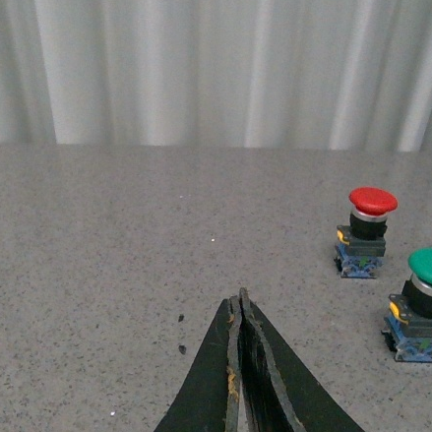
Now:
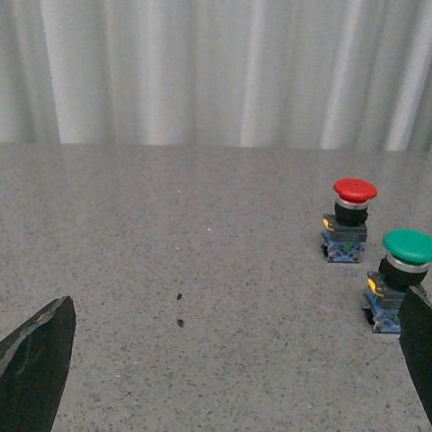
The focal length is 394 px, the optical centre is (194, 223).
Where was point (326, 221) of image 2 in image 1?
[340, 234]
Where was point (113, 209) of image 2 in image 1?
[111, 216]
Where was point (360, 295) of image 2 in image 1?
[379, 317]
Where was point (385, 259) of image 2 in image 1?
[409, 281]
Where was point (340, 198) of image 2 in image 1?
[357, 209]
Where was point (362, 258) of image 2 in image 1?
[379, 273]
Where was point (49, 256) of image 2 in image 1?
[41, 270]
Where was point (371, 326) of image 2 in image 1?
[393, 353]
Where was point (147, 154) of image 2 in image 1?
[147, 155]
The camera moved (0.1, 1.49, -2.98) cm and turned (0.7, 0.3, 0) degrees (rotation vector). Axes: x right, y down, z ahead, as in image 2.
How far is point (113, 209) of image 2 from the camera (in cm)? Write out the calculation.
In image 1: (111, 216)
Lens distortion: small
With the camera's turn undone = (111, 216) rotated by (-0.7, -0.3, 0) degrees = (109, 221)
Parallax in y = 221 - 209 = 12 px
Pixels from centre = 221 - 223 = -2 px
Depth = (focal length * move down - pixels from centre * move ahead) / parallax = (394 * 1.49 - (-2) * (-2.98)) / 12 = (587.06 - 5.96) / 12 = 581.1 / 12 = 48.4 cm
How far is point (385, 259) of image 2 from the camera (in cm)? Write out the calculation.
In image 1: (409, 281)
Lens distortion: small
With the camera's turn undone = (409, 281) rotated by (-0.7, -0.3, 0) degrees = (407, 286)
Parallax in y = 286 - 259 = 27 px
Pixels from centre = 286 - 223 = 63 px
Depth = (focal length * move down - pixels from centre * move ahead) / parallax = (394 * 1.49 - 63 * (-2.98)) / 27 = (587.06 - (-187.74)) / 27 = 774.8 / 27 = 28.7 cm
